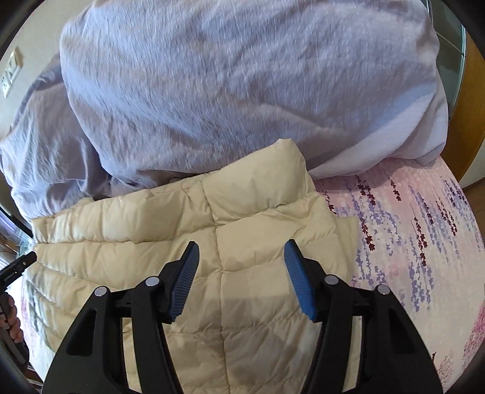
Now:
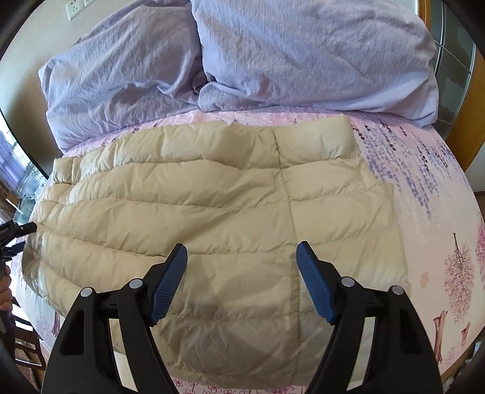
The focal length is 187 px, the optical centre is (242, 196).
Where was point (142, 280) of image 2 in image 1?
on the gripper
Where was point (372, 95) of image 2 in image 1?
[341, 150]
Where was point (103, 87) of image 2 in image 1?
[34, 186]
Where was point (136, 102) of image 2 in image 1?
[65, 198]
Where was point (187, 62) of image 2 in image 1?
[86, 154]
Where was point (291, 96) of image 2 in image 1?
hidden
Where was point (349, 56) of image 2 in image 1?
[284, 96]
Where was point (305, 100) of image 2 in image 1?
hidden
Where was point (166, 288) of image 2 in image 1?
on the gripper
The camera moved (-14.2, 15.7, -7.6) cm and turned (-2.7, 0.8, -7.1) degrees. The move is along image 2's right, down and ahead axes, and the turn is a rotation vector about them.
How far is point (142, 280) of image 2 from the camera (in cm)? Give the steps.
Match in image 1: it moves with the camera, so can't triangulate
Depth by eye: about 7.2 cm
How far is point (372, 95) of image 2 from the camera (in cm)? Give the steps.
Match in image 1: (341, 150)
Lens distortion: too large to triangulate
Depth by eye: about 26.7 cm
